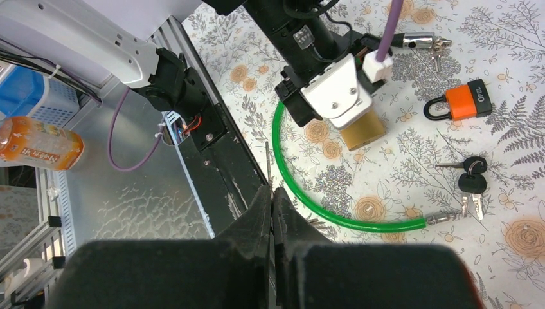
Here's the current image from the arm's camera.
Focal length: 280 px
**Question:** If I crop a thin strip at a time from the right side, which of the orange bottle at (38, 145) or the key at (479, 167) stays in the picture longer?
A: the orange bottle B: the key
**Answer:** A: the orange bottle

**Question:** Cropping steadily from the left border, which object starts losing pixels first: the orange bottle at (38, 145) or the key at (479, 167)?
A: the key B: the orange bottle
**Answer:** B: the orange bottle

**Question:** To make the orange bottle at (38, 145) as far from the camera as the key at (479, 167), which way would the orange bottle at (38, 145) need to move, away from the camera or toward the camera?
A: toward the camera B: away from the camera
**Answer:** A: toward the camera

